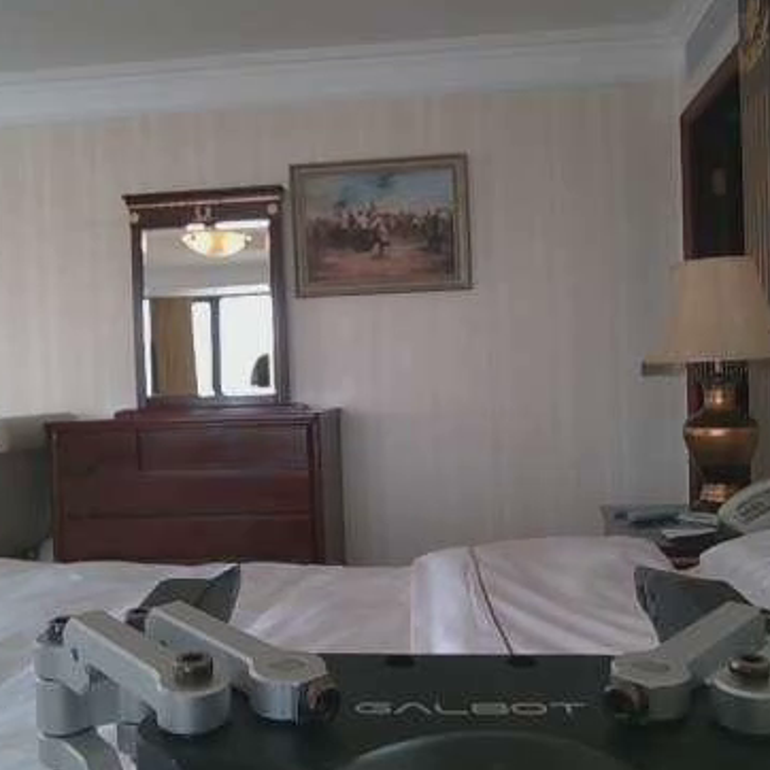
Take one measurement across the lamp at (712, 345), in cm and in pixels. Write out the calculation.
Real size: about 55.4 cm
Edges: (678, 264), (754, 445)
Size in the image = sqrt((754 - 678)^2 + (445 - 264)^2) = 196 px
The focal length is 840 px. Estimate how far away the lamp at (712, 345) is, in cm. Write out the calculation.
Depth = focal length * real size / size in the image = 840 * 55.4 / 196 = 237.4 cm
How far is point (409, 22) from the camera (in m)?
3.468
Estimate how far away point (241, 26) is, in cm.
342.1
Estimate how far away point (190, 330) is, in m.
3.822
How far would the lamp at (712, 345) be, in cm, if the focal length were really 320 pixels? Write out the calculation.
Depth = focal length * real size / size in the image = 320 * 55.4 / 196 = 90.4 cm
